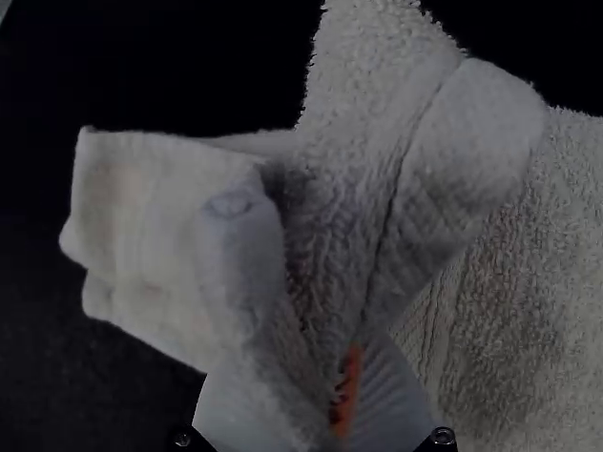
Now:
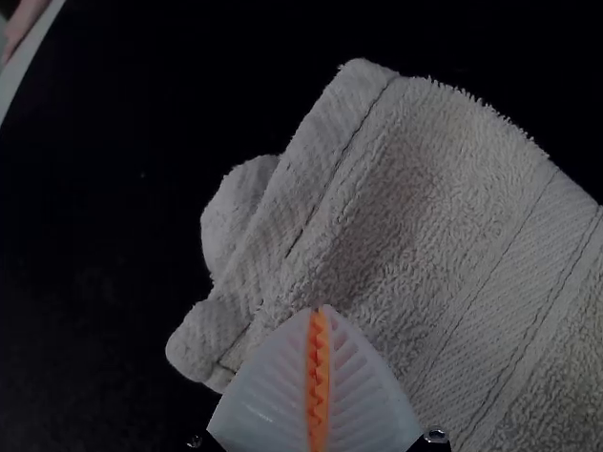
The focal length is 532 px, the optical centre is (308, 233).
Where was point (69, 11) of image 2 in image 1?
out of view
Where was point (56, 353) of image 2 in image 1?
out of view
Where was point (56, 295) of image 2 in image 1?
out of view
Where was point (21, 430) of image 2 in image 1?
out of view
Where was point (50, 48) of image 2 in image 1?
out of view
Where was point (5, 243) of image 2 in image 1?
out of view
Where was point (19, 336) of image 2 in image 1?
out of view
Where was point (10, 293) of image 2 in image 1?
out of view
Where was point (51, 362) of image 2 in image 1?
out of view
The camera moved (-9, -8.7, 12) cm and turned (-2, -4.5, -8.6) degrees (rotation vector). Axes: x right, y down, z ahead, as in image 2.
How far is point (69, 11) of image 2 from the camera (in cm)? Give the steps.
In image 1: out of view, so can't triangulate
Depth by eye ≈ 45.6 cm
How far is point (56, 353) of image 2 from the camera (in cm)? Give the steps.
In image 1: out of view, so can't triangulate
Depth by eye ≈ 26.9 cm
